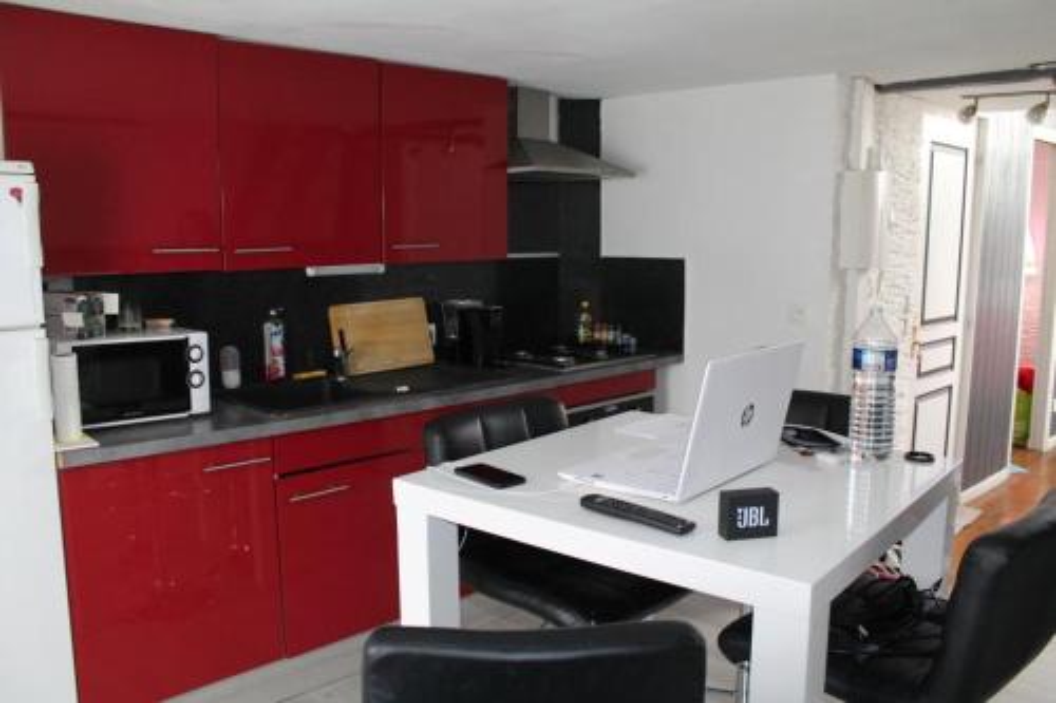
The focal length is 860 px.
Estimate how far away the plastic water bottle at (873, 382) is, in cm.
218.8
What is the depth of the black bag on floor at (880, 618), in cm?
198.4
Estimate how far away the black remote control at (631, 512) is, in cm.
176.0
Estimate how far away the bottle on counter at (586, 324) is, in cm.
451.4
